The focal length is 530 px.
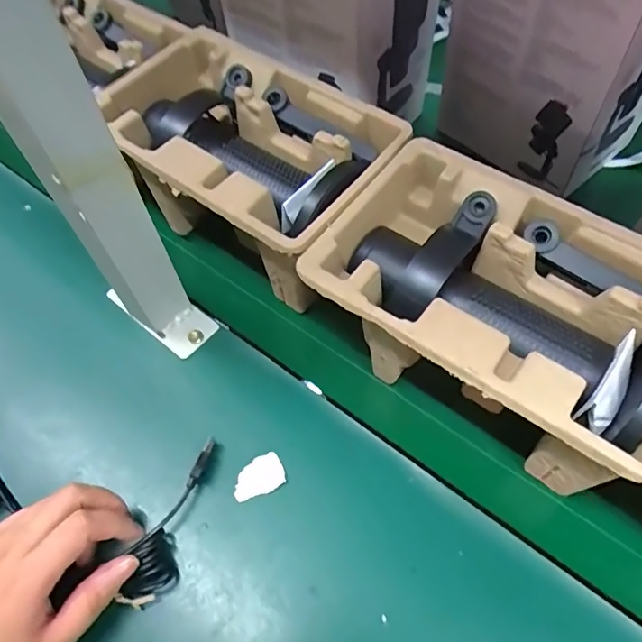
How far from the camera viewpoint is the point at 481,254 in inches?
13.96

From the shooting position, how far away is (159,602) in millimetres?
325

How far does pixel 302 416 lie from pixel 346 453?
41 mm

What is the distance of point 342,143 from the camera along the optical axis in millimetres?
385

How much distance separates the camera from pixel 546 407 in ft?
0.896

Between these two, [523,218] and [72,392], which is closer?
[523,218]

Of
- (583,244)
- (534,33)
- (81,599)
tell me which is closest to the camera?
(81,599)

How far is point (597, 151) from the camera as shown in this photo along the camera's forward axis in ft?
1.510

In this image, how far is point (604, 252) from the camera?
34.1cm

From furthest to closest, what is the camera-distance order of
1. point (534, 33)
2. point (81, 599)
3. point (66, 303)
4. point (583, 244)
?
1. point (66, 303)
2. point (534, 33)
3. point (583, 244)
4. point (81, 599)

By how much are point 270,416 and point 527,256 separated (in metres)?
0.206

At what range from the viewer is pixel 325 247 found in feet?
1.092

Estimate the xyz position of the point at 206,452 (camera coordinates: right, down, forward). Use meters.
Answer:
(-0.079, 0.090, 0.361)

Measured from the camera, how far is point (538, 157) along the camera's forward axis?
0.474 meters

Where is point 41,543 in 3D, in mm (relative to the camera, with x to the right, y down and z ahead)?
(-151, 120, 285)

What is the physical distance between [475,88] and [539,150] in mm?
79

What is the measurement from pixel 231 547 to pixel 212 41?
401 mm

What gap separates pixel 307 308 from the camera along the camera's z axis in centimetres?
43.8

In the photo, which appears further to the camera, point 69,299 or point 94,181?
point 69,299

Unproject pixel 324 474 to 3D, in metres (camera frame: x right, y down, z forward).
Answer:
(0.002, 0.104, 0.356)

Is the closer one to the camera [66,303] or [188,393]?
[188,393]

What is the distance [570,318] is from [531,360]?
76 millimetres

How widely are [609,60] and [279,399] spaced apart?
0.336 meters
